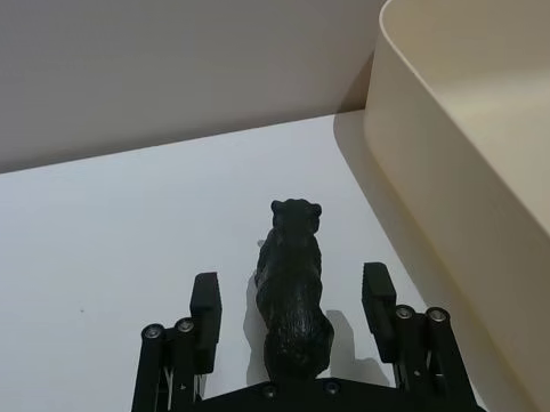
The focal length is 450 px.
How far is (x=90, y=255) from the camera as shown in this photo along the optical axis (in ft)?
0.765

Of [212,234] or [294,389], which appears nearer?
[294,389]

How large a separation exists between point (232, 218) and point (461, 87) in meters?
0.187

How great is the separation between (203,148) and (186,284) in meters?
0.099

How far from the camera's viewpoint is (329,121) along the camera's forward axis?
1.039ft

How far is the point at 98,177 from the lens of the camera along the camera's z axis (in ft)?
0.883

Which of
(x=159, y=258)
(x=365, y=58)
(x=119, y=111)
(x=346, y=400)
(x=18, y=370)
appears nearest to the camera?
(x=346, y=400)

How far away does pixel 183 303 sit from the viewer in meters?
0.222

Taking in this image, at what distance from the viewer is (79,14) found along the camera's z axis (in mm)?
215

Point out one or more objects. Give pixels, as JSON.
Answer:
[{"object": "black panther toy", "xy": [291, 282]}]

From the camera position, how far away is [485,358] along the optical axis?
0.704 ft

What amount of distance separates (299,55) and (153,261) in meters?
0.154

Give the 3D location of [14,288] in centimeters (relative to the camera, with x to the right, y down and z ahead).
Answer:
(-12.9, 4.1, 21.9)

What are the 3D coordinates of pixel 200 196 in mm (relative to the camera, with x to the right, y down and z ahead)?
(-44, -5, 266)

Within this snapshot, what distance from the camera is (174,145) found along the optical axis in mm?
292

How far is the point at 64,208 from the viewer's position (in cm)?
25.1

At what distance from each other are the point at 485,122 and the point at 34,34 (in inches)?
10.99

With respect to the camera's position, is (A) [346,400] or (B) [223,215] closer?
(A) [346,400]
